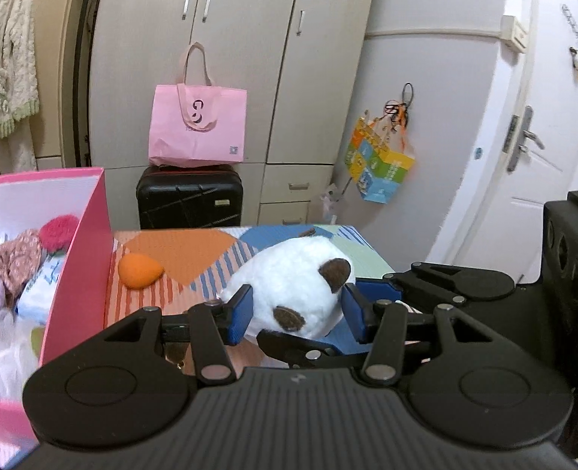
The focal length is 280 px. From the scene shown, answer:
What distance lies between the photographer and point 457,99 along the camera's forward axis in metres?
0.64

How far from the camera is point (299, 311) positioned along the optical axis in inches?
5.79

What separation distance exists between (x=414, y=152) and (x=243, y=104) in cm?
58.7

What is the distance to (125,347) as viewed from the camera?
0.06 meters

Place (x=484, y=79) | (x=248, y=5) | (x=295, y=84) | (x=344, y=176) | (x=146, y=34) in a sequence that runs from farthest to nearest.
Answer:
(x=344, y=176)
(x=295, y=84)
(x=248, y=5)
(x=146, y=34)
(x=484, y=79)

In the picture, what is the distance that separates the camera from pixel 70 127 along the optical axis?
0.84 meters

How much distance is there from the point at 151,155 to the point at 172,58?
1.132 feet

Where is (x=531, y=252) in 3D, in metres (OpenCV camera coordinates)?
(1.249, 0.106, 1.047)

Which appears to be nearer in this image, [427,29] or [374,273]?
[374,273]

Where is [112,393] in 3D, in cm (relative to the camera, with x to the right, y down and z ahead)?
(-3.9, 3.5, 4.5)

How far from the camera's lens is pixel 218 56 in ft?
2.66

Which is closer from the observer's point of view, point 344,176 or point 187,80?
point 187,80

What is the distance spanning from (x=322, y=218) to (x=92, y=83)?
1108mm

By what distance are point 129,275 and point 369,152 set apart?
0.83m

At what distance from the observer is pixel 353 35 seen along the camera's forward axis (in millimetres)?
936

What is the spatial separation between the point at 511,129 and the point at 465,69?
22.3 cm

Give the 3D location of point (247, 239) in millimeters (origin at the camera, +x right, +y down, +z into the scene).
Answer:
(-60, 7, 409)

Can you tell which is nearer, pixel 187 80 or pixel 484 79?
pixel 484 79

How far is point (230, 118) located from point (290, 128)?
0.31 meters

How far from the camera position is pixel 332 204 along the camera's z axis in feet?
4.19

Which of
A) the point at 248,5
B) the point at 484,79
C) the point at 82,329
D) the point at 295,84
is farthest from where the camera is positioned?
the point at 295,84

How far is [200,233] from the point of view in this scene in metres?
0.40

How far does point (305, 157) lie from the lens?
3.917 ft
